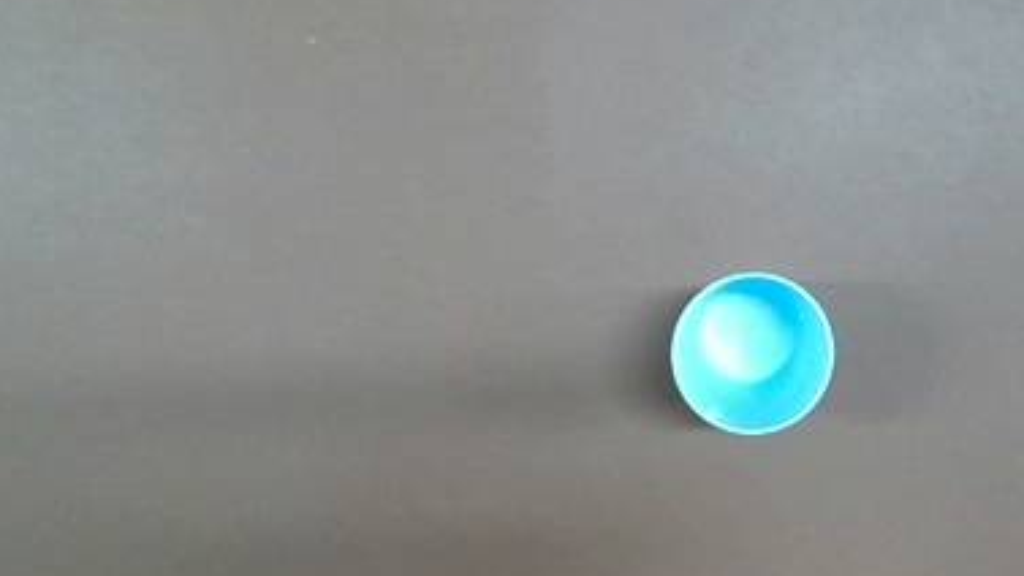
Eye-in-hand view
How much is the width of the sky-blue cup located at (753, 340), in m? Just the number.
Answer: 0.080
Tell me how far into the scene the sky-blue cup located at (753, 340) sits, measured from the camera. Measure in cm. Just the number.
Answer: 55.5
